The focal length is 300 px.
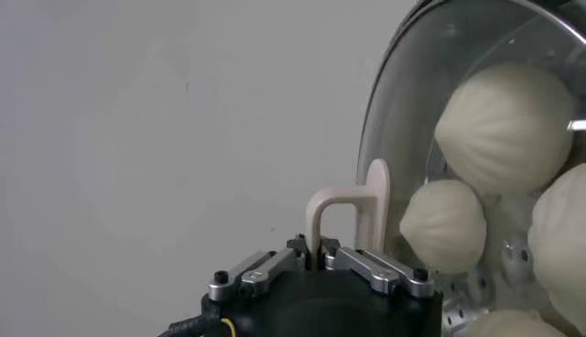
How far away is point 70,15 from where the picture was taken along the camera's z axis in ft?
1.516

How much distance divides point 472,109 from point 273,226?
0.372m

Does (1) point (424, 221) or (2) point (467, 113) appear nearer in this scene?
(2) point (467, 113)

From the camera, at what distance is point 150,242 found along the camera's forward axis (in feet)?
1.632

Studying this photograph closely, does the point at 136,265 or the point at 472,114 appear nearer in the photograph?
the point at 472,114

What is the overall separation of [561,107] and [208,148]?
1.409 ft

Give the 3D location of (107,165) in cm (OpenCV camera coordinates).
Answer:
(-30.6, -1.0, 48.5)

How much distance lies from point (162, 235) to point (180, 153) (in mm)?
141

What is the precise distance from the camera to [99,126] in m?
0.479

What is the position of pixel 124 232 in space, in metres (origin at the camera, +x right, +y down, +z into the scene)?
(-0.284, 0.101, 0.496)

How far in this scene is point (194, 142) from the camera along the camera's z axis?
480 mm

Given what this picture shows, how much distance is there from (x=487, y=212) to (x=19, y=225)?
665mm

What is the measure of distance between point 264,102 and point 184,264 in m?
0.298

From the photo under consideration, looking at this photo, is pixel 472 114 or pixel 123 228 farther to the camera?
pixel 123 228

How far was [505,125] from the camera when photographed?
16.0cm

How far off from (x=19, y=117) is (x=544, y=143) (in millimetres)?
662

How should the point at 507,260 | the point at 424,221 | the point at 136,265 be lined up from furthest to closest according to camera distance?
the point at 136,265
the point at 424,221
the point at 507,260

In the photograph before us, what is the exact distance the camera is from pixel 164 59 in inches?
18.42

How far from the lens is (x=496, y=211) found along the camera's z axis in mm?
210

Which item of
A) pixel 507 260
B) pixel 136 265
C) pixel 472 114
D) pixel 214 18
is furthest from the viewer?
pixel 136 265

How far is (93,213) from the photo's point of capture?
0.494 m

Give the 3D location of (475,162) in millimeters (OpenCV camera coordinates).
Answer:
(106, -5, 176)

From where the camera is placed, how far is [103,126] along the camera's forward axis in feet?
1.572
